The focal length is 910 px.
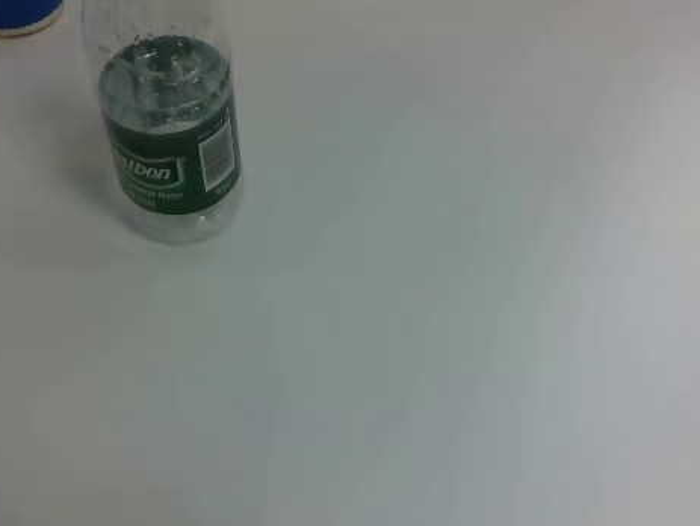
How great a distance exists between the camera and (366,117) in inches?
20.07

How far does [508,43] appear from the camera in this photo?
55.4 centimetres

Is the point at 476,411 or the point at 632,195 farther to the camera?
the point at 632,195

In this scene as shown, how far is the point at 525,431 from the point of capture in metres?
0.390

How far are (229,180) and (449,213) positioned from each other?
114 millimetres

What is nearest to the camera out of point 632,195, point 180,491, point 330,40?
point 180,491

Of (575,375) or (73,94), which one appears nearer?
(575,375)

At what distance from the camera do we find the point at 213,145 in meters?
0.402

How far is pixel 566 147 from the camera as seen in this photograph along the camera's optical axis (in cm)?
50.0

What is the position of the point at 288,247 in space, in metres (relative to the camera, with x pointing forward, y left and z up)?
(0.450, 0.031, 0.008)

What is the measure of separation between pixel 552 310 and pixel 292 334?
12.3 centimetres

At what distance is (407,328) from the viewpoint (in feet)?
1.382

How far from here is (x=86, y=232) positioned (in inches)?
17.79

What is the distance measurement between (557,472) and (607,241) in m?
0.133

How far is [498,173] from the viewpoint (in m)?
0.486

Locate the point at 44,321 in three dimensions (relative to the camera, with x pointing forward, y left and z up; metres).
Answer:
(0.417, 0.140, -0.027)

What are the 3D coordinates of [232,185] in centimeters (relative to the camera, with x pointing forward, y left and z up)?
(44.2, 5.7, 3.8)

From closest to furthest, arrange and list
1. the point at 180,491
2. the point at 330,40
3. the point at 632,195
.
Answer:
the point at 180,491 → the point at 632,195 → the point at 330,40

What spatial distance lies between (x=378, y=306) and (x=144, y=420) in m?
0.120

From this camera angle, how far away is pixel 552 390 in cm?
40.3

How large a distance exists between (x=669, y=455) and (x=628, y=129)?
7.86 inches

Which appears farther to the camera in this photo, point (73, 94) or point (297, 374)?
point (73, 94)

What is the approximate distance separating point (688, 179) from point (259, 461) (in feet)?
0.898
